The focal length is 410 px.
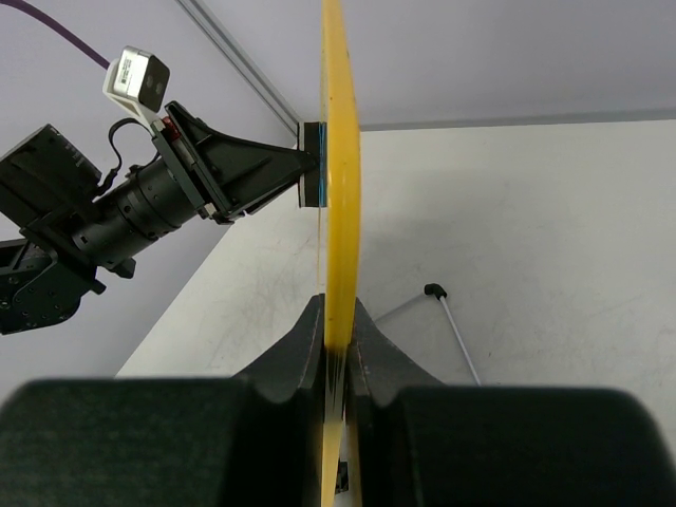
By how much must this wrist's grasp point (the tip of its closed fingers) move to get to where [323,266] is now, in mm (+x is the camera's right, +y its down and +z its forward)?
(-20, -7, 416)

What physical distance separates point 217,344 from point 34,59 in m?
0.523

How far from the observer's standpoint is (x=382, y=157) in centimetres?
63.6

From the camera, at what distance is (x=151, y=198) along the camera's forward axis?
0.328m

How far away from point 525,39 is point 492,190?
16.2cm

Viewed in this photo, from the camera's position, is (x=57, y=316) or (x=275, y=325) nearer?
(x=57, y=316)

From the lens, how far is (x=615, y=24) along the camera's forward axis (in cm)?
37.6

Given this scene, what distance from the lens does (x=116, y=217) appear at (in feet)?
1.088

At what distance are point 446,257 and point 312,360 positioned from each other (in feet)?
1.248

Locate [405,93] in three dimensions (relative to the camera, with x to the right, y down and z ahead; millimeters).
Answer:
(98, -248, 614)

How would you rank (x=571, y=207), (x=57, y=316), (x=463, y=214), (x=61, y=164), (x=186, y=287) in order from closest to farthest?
(x=61, y=164)
(x=57, y=316)
(x=571, y=207)
(x=463, y=214)
(x=186, y=287)

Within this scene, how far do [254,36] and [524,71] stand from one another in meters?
0.481

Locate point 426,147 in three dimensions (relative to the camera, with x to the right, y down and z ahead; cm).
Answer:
(12.3, -15.9, 58.4)

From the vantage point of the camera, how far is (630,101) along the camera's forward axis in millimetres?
424

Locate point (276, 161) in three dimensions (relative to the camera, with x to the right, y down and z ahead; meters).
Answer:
(-0.051, -0.080, 0.336)

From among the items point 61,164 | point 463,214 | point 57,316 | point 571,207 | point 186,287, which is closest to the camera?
point 61,164

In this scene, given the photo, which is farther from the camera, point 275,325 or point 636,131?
point 275,325

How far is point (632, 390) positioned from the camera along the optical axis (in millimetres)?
279

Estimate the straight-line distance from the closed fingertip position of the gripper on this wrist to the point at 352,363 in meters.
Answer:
0.063

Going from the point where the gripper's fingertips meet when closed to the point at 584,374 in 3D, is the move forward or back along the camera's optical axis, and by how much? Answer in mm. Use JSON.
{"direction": "forward", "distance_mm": 153}

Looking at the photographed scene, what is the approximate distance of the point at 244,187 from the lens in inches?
13.14

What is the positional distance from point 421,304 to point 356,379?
1.186 ft

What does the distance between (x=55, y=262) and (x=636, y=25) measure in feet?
1.761

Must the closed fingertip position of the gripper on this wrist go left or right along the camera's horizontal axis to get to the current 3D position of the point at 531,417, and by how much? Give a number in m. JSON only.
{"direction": "right", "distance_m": 0.016}

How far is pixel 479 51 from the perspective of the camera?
48.1 cm

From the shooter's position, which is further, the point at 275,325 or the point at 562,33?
the point at 275,325

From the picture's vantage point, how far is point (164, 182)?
0.325 metres
